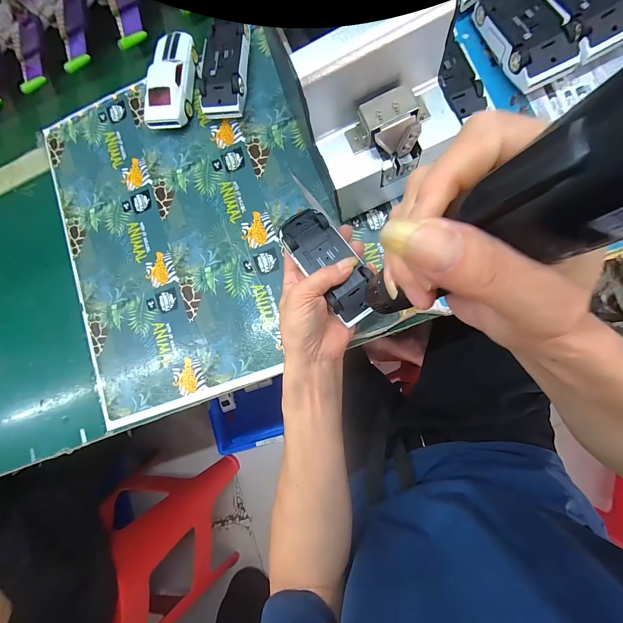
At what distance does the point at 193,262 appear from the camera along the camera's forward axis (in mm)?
379

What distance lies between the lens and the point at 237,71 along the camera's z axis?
0.352m

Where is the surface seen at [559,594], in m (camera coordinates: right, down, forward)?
(0.179, 0.204, 0.211)

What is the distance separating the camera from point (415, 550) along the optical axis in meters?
0.286

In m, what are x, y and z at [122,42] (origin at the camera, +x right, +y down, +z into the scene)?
(-0.255, -0.365, 0.396)

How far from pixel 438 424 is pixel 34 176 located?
69.7 centimetres

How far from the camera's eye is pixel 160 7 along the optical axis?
1.537 feet

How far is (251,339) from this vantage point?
0.356 m

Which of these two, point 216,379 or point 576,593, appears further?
point 216,379

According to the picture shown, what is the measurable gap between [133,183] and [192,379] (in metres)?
0.283

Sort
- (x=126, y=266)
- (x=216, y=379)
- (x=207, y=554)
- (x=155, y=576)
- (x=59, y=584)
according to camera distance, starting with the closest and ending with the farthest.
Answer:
(x=216, y=379) < (x=126, y=266) < (x=59, y=584) < (x=207, y=554) < (x=155, y=576)

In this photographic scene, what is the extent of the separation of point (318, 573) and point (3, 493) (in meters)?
0.658

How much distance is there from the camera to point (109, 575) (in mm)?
605

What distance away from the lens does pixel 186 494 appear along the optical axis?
892 mm

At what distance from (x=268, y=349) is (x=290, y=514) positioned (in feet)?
0.564

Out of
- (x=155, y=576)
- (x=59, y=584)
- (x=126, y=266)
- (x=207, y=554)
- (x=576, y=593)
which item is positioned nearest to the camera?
(x=576, y=593)

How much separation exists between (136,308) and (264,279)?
0.181 meters

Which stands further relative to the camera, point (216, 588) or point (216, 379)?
point (216, 588)

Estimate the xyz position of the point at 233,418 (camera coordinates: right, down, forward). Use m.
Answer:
(-0.297, 0.407, 1.111)

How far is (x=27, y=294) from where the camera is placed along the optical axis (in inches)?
16.52

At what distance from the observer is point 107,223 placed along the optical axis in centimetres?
40.6

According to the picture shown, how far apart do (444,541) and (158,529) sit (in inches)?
30.65

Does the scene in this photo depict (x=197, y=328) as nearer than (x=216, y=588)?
Yes
